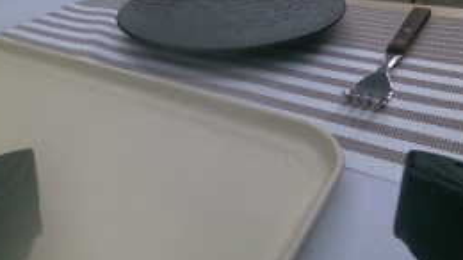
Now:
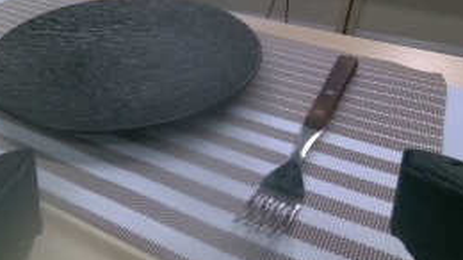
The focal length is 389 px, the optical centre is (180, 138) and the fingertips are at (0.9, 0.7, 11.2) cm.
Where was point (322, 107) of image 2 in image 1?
[401, 38]
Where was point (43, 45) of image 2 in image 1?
[158, 8]
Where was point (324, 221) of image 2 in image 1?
[412, 106]
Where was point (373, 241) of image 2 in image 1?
[454, 116]
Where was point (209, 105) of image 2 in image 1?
[306, 34]
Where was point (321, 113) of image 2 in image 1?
[401, 41]
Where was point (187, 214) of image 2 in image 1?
[299, 104]
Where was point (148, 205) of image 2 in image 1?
[267, 100]
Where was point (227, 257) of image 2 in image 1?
[335, 125]
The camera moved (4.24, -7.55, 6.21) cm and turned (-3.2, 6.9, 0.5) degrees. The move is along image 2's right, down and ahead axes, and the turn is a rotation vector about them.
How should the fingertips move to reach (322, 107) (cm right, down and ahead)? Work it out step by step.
Match in image 1: (401, 38)
Lens distortion: small
With the camera's turn undone = (401, 38) rotated by (3.2, -6.9, -0.5) degrees = (345, 19)
Parallax in y = 19 − 107 = -88 px
Pixels from centre = 19 − 138 = -119 px
Depth = (focal length × move down − pixels from centre × move ahead) / parallax = (389 × (-7.55) − (-119) × 6.21) / (-88) = (-2936.95 − (-738.99)) / (-88) = -2197.96 / (-88) = 25.0 cm
Right of the camera = (x − centre x) × depth / focal length = (322 − 180) × 25.0 / 389 = 9.1 cm
Down from the camera = (y − centre y) × depth / focal length = (107 − 138) × 25.0 / 389 = -2.0 cm
From the fingertips = (right, down, depth) − fingertips = (9.1, -2.0, 25.0) − (0.9, 0.7, 11.2) = (8.2, -2.7, 13.8) cm
Is that point where the fingertips would close? no
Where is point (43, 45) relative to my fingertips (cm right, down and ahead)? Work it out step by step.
Match in image 1: (158, 8)
Lens distortion: small
With the camera's turn undone = (158, 8) rotated by (3.2, -6.9, -0.5) degrees = (108, -18)
Parallax in x = 108 − 43 = 65 px
Pixels from centre = 108 − 180 = -72 px
Depth = (focal length × move right − pixels from centre × move ahead) / parallax = (389 × 4.24 − (-72) × 6.21) / 65 = (1649.36 − (-447.12)) / 65 = 2096.48 / 65 = 32.3 cm
Right of the camera = (x − centre x) × depth / focal length = (43 − 180) × 32.3 / 389 = -11.4 cm
Down from the camera = (y − centre y) × depth / focal length = (45 − 138) × 32.3 / 389 = -7.7 cm
From the fingertips = (right, down, depth) − fingertips = (-11.4, -7.7, 32.3) − (0.9, 0.7, 11.2) = (-12.3, -8.4, 21.1) cm
Is that point where the fingertips would close? no
